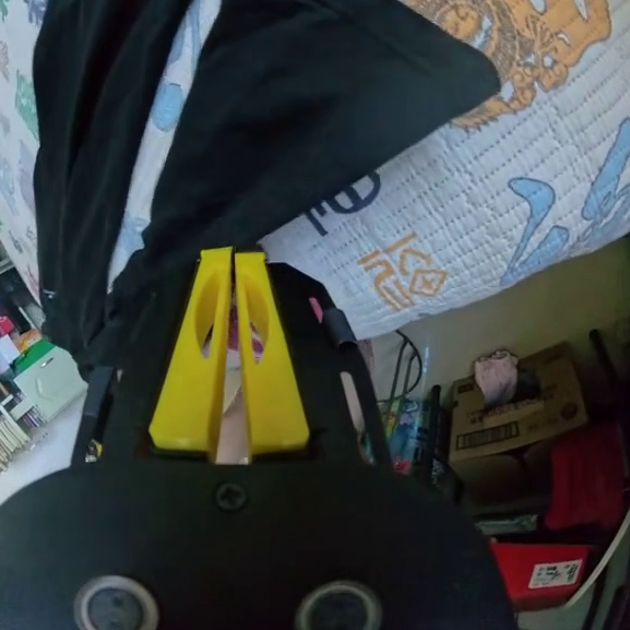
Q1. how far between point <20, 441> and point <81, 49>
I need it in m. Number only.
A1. 2.282

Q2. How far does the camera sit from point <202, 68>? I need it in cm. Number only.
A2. 14.4

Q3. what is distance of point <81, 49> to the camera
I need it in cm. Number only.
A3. 14.3

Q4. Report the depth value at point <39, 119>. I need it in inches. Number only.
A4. 8.0

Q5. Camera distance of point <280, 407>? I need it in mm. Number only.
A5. 70

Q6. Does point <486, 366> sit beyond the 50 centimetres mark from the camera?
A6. yep

